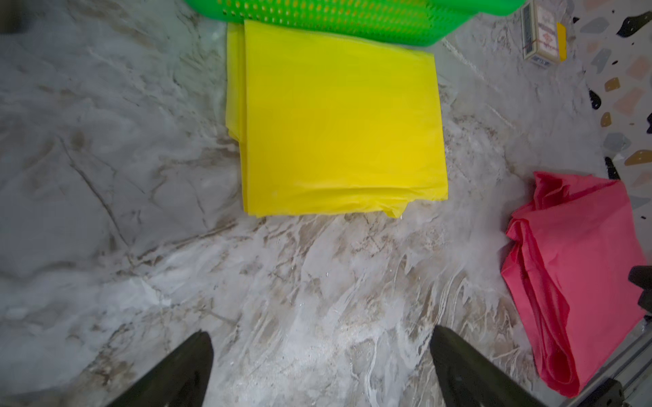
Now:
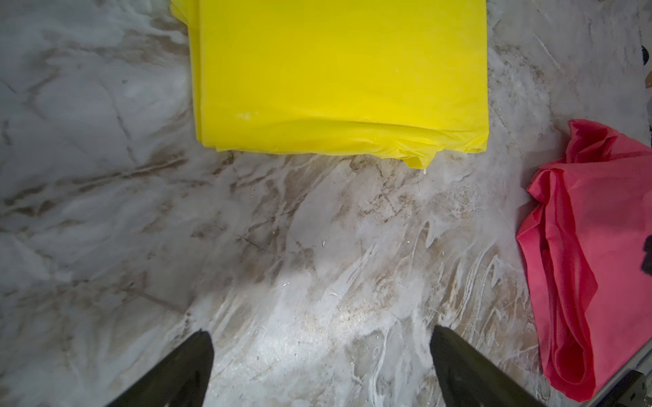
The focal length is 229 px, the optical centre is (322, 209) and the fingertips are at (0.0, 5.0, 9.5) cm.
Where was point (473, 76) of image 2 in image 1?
[432, 147]
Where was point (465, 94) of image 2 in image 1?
[426, 161]
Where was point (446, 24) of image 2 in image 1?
[409, 115]
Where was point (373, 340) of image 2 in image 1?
[366, 346]
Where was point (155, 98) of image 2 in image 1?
[218, 186]
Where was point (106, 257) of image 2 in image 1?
[190, 289]
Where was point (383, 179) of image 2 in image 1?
[369, 225]
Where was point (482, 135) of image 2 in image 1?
[442, 189]
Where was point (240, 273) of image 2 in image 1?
[271, 297]
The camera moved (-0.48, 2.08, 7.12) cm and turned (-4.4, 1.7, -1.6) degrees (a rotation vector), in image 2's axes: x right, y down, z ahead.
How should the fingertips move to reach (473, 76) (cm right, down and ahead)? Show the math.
Match in image 1: (432, 147)
Lens distortion: small
With the camera's turn undone = (432, 147) rotated by (4.4, -1.7, 1.6) degrees = (428, 132)
Parallax in y = 132 − 76 = 56 px
Pixels from centre = 132 − 209 = -77 px
Depth = (focal length × move down − pixels from centre × move ahead) / parallax = (229 × 2.08 − (-77) × 7.12) / 56 = (476.32 − (-548.24)) / 56 = 1024.56 / 56 = 18.3 cm
Right of the camera ≈ 12.1 cm
Down from the camera ≈ -10.1 cm
Offset = (right, down, depth) − fingertips = (12.1, -10.1, 18.3) − (0.0, 5.0, 9.5) = (12.1, -15.1, 8.8) cm
Between the fingers? no
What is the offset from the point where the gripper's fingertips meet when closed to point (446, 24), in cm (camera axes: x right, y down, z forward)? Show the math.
Match in image 1: (409, 115)
Lens distortion: small
With the camera's turn undone = (409, 115) rotated by (4.4, -1.7, 1.6) degrees = (407, 97)
Parallax in y = 97 − 24 = 73 px
Pixels from centre = 97 − 209 = -112 px
Depth = (focal length × move down − pixels from centre × move ahead) / parallax = (229 × 2.08 − (-112) × 7.12) / 73 = (476.32 − (-797.44)) / 73 = 1273.76 / 73 = 17.4 cm
Right of the camera ≈ 9.4 cm
Down from the camera ≈ -13.2 cm
Offset = (right, down, depth) − fingertips = (9.4, -13.2, 17.4) − (0.0, 5.0, 9.5) = (9.4, -18.2, 7.9) cm
Between the fingers? no
